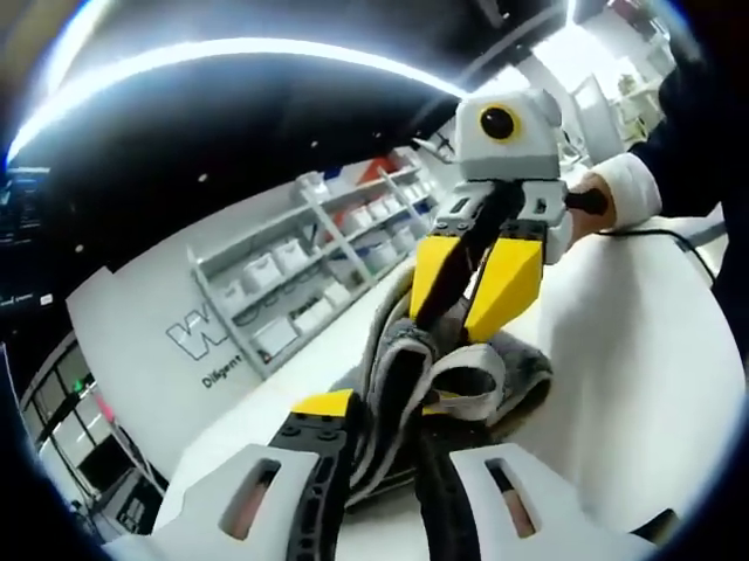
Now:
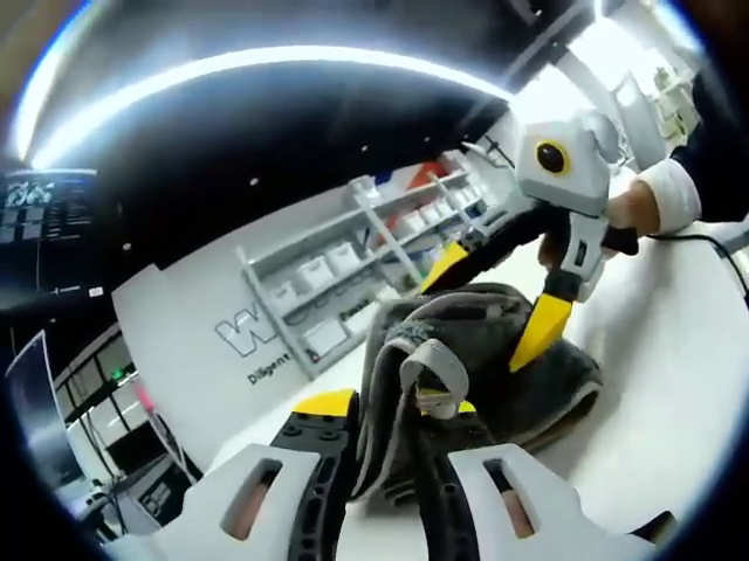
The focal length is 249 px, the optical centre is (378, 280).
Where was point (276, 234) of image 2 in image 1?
[224, 232]
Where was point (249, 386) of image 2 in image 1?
[204, 390]
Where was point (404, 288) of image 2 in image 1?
[352, 284]
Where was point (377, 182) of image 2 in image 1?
[325, 178]
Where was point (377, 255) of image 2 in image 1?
[324, 251]
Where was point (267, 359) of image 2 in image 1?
[220, 361]
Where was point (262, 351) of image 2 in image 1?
[214, 353]
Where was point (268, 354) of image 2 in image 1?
[220, 357]
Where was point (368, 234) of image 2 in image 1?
[315, 230]
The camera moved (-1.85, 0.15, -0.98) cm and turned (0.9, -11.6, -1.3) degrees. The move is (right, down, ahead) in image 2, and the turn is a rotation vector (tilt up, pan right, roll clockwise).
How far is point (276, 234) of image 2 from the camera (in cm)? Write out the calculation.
Same point in image 1: (224, 232)
Lens distortion: too large to triangulate
Estimated depth ~ 292.6 cm
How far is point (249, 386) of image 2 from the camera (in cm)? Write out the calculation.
Same point in image 1: (204, 390)
Lens distortion: too large to triangulate
Estimated depth ~ 218.0 cm
